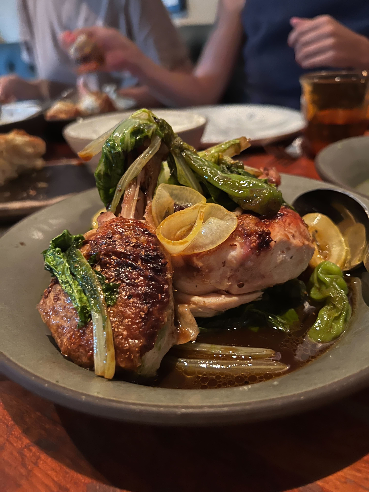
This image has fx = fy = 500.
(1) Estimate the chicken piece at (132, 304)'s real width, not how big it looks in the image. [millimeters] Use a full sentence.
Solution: To grasp the chicken piece at (132, 304), the gripper must open about 68 millimeters.
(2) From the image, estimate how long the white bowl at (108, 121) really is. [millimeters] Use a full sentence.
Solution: End to end, the white bowl at (108, 121) spans about 158 millimeters.
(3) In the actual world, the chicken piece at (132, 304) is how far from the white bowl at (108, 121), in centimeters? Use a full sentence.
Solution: The vector from the chicken piece at (132, 304) to the white bowl at (108, 121) has a length of 37.0 centimeters.
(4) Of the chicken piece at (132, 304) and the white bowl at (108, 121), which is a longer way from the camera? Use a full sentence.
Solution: Between the chicken piece at (132, 304) and the white bowl at (108, 121), the object deeper in the scene is the white bowl.
